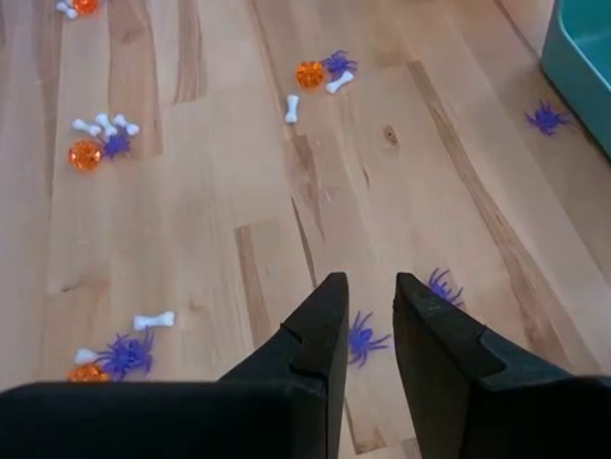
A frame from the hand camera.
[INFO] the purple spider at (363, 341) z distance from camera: 24.5 cm
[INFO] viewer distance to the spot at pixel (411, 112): 31.3 cm
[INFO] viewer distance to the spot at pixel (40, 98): 37.2 cm
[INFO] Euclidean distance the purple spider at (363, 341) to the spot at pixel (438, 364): 17.9 cm
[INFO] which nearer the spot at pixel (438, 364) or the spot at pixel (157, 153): the spot at pixel (438, 364)
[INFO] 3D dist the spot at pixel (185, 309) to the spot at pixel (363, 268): 11.7 cm
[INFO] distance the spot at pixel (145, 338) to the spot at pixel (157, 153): 14.3 cm
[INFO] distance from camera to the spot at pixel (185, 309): 26.9 cm
